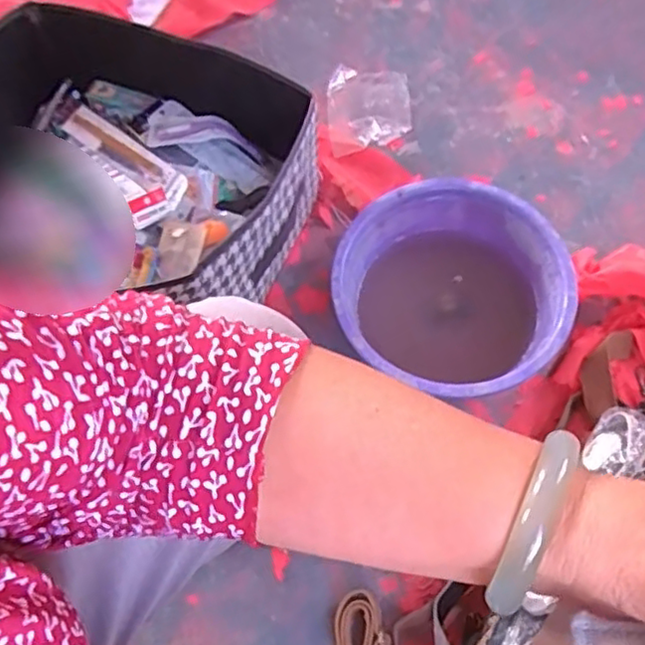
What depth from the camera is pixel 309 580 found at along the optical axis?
0.751 metres

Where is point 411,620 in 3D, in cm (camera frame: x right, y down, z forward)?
(10.2, 34.1, 70.1)

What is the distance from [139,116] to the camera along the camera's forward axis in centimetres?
98.1

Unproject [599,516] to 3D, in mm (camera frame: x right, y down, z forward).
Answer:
(97, 68, 215)

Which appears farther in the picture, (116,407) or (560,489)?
(116,407)

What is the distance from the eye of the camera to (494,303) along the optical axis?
0.884m

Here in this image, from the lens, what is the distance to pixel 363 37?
1.134 metres

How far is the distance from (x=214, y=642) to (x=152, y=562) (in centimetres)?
41.6

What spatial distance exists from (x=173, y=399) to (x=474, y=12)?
42.87 inches

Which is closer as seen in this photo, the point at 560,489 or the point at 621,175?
the point at 560,489

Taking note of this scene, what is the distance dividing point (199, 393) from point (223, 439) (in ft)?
0.069

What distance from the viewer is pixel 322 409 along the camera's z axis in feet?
0.840

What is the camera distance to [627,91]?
1.080m

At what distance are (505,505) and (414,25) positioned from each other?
1.073 m

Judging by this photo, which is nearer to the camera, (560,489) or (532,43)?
(560,489)

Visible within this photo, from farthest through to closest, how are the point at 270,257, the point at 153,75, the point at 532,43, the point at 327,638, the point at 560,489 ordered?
the point at 532,43 → the point at 153,75 → the point at 270,257 → the point at 327,638 → the point at 560,489

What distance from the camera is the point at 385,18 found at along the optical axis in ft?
3.775

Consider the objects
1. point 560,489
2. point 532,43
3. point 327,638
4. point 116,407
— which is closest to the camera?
point 560,489

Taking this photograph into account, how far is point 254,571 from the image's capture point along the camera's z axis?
30.19 inches

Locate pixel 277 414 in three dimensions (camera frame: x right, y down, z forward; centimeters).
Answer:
(-1.7, 3.8, 25.6)

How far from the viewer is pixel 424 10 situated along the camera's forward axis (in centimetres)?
115.8

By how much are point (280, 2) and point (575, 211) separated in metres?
0.610

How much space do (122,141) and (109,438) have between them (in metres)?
0.781
